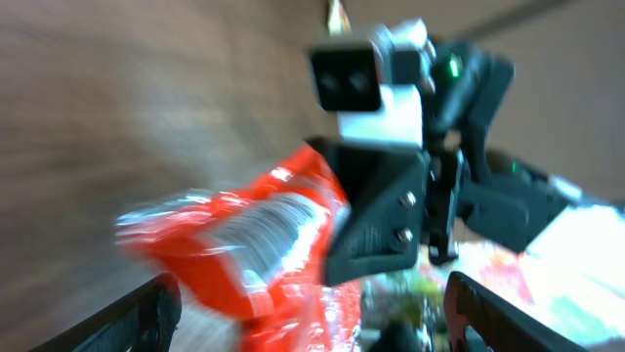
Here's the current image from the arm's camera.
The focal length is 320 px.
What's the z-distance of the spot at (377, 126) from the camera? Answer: about 0.182 m
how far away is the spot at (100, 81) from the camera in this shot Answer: about 0.186 m
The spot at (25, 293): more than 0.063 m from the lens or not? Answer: yes
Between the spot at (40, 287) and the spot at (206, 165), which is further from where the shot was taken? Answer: the spot at (206, 165)
